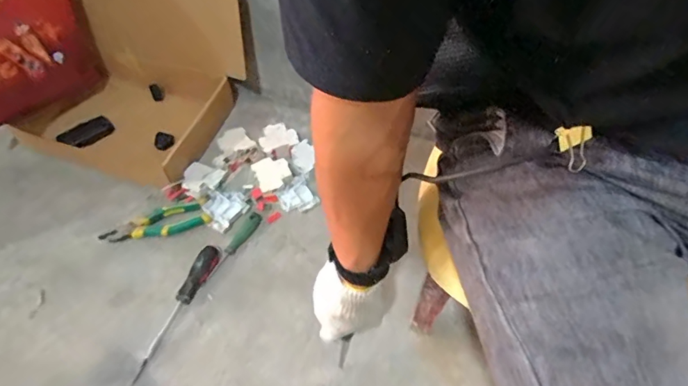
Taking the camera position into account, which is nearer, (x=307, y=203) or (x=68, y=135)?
(x=307, y=203)

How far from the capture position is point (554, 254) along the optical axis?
325 millimetres

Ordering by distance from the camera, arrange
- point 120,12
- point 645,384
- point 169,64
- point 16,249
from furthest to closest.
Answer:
point 169,64 → point 120,12 → point 16,249 → point 645,384

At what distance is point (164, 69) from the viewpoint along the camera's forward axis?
3.630 ft

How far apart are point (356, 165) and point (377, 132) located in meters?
0.031

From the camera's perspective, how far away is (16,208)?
0.913m

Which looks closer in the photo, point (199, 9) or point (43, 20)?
point (43, 20)

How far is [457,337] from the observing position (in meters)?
0.753

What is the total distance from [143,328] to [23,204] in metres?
0.372

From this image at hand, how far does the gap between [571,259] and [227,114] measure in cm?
86.1

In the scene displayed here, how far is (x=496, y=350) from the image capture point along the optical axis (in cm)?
34.4

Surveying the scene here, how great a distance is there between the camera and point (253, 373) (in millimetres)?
731

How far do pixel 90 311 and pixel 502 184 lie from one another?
724 millimetres

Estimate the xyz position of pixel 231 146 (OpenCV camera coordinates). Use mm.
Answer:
(-238, -99, 1013)

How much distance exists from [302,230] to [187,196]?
24.1 cm

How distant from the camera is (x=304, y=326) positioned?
77.5cm

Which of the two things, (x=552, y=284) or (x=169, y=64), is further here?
(x=169, y=64)

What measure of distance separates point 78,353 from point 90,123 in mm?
527

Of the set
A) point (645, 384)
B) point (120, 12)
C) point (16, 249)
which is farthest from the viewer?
point (120, 12)

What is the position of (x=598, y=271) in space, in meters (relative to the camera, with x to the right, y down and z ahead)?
(0.167, 0.051, 0.316)

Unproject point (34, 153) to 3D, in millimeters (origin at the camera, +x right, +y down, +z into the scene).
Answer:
(-656, -85, 1021)

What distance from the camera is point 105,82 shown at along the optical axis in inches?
45.03

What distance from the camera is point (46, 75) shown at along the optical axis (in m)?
0.993
